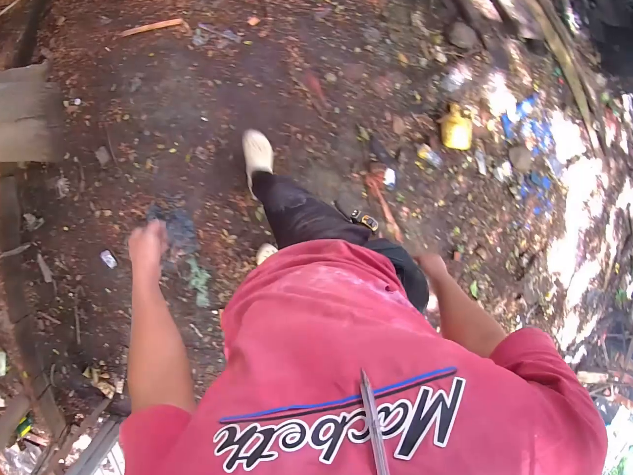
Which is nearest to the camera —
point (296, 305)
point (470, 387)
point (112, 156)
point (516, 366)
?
point (470, 387)

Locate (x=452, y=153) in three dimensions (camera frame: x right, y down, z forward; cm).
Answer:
(77.0, -46.8, 151.3)

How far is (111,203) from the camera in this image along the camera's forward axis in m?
1.108

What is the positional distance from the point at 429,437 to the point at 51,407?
2044 mm

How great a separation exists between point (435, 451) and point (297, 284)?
288mm

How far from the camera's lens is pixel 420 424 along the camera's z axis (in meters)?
0.163

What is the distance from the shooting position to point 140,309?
0.414 metres

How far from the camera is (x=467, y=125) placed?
129.0 centimetres

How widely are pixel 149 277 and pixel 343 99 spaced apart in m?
1.184

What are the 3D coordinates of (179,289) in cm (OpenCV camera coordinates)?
(-62.2, 23.5, 126.3)

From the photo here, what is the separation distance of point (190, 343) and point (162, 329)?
3.580ft

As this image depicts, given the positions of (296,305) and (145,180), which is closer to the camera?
(296,305)

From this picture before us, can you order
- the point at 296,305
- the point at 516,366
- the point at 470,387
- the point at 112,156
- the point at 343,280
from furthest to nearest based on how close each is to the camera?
the point at 112,156 > the point at 343,280 > the point at 296,305 > the point at 516,366 > the point at 470,387

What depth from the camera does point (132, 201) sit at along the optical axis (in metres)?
1.145

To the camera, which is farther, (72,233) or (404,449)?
(72,233)

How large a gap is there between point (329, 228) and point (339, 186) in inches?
30.80

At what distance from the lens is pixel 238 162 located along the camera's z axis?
1.240m

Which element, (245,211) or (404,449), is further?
(245,211)

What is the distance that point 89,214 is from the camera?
107.9 centimetres

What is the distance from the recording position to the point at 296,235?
2.116 feet

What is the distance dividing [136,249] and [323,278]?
1.165 feet

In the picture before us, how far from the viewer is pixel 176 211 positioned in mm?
1210

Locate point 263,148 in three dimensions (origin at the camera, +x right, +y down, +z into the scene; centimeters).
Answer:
(-20.6, -36.5, 117.8)
